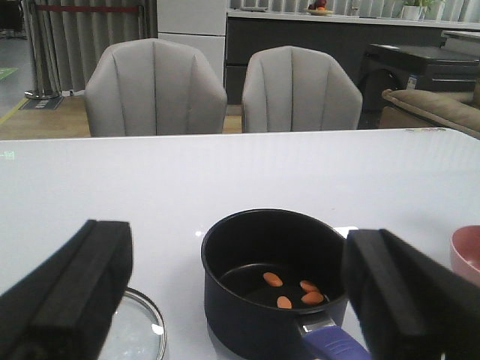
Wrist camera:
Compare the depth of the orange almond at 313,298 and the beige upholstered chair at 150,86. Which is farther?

the beige upholstered chair

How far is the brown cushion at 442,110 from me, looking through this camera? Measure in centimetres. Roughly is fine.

162cm

